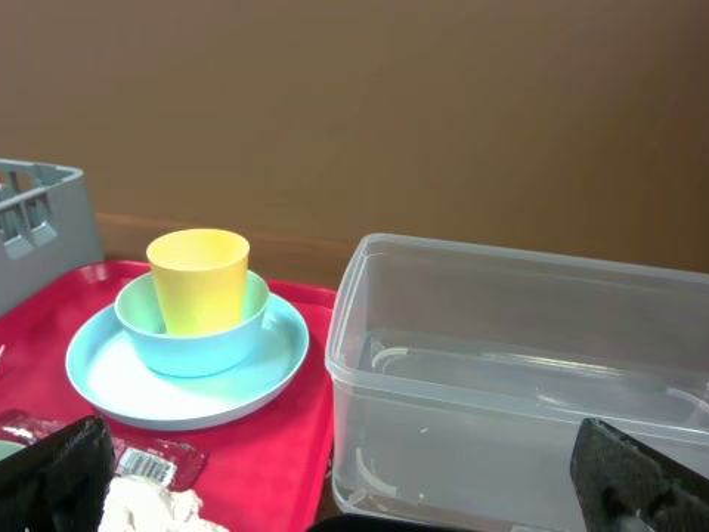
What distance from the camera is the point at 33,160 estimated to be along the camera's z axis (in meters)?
0.639

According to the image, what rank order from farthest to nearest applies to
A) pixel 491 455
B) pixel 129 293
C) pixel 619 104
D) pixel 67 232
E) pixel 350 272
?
1. pixel 619 104
2. pixel 67 232
3. pixel 129 293
4. pixel 350 272
5. pixel 491 455

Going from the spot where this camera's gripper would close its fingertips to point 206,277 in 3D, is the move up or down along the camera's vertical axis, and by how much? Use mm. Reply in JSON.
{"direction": "up", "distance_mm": 27}

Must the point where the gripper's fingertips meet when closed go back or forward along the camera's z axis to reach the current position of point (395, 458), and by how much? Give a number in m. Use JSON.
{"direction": "forward", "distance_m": 0.168}

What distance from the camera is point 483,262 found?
15.03 inches

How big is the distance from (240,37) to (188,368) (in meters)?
0.382

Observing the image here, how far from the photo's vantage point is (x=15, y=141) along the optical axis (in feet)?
2.067

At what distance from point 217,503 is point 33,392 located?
17.4 cm

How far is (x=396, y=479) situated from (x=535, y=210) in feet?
1.343

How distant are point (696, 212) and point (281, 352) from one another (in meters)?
0.498

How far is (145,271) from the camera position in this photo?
0.492 meters

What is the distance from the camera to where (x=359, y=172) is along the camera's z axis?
1.923 feet

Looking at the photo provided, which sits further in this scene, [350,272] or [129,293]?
[129,293]

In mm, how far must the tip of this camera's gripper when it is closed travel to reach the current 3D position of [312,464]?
230

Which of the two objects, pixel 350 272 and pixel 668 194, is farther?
pixel 668 194

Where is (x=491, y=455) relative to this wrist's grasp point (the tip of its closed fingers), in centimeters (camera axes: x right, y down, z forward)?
(7.3, 6.4, 15.5)

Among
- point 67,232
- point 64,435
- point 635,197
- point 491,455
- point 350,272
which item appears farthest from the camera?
point 635,197

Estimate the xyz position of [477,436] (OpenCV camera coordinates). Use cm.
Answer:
(6.2, 8.6, 24.4)

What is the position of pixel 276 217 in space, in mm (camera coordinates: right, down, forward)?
(-102, -63, 628)

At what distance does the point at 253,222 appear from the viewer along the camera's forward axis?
63.5cm

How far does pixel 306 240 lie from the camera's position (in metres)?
0.618

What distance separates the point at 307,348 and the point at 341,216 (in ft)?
0.882

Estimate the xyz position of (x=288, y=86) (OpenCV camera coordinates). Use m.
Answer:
(-0.076, -0.208, 0.552)

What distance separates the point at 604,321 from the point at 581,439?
33.5 cm

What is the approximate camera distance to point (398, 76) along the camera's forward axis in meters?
0.532

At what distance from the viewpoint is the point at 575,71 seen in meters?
0.508

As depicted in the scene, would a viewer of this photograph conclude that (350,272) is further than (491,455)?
Yes
